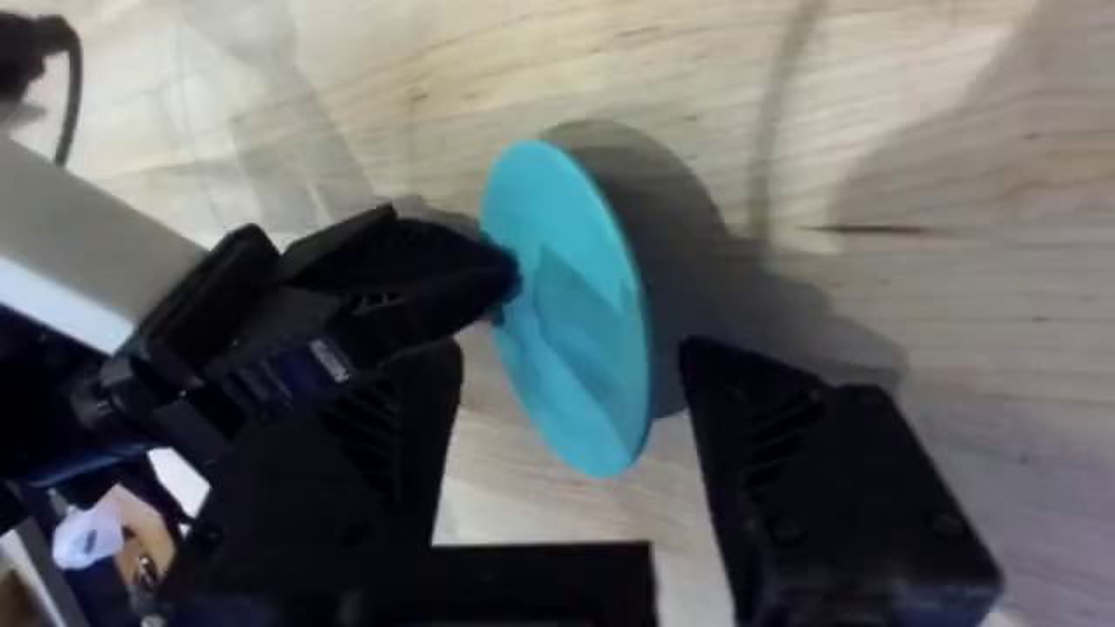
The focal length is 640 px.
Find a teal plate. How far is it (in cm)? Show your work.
Pixel: (570, 330)
Edges: (549, 145), (589, 474)
Size in pixels = sqrt((589 - 549)^2 + (474 - 145)^2) = 331 px
True size ≈ 10.9 cm
Depth = focal length * true size / size in pixels = 640 * 10.9 / 331 = 21.1 cm
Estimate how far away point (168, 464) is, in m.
0.699
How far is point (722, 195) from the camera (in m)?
0.192
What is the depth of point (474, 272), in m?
0.227
